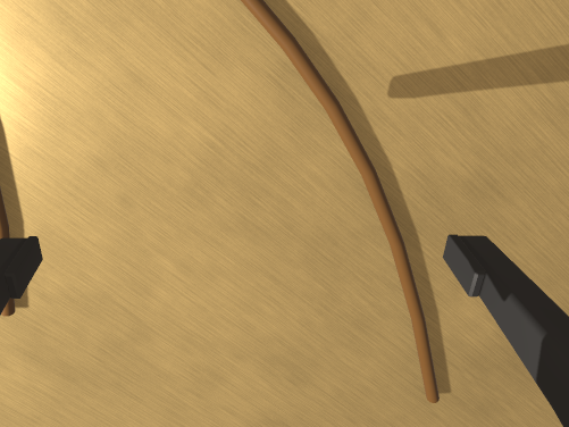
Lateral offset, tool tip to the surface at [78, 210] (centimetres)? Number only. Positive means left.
6.6
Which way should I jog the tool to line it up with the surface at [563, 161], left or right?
right
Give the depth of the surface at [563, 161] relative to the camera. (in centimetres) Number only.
17.8
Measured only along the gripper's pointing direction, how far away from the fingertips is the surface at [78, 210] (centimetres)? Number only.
7.3
